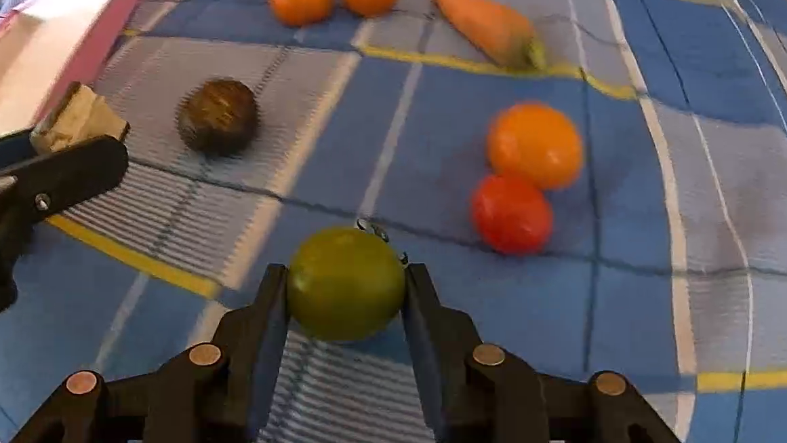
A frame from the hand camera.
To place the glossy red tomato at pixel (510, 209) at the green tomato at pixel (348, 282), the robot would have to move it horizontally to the left in the image.
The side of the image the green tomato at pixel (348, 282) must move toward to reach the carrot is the right.
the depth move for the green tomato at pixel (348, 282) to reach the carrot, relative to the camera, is farther
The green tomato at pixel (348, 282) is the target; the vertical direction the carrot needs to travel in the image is down.
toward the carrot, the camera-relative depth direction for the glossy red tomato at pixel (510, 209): farther
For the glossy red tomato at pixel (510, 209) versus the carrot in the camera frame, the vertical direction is down.
